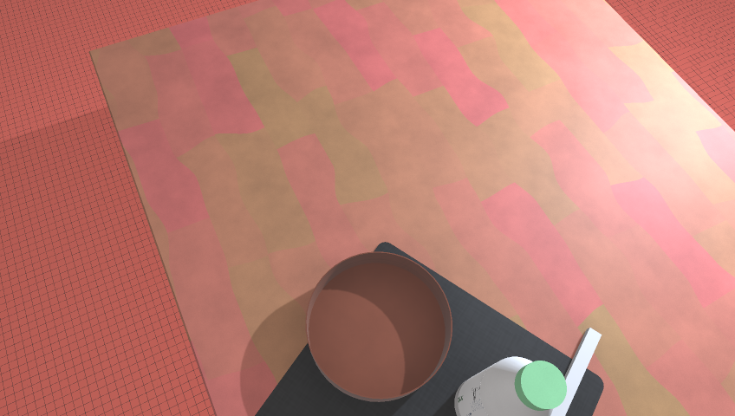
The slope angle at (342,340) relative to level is 0 deg.
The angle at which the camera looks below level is 63 deg.
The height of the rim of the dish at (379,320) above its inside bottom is 29 millimetres.
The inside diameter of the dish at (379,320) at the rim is 135 millimetres.
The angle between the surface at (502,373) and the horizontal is 68 deg.
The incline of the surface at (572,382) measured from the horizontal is 0 deg.
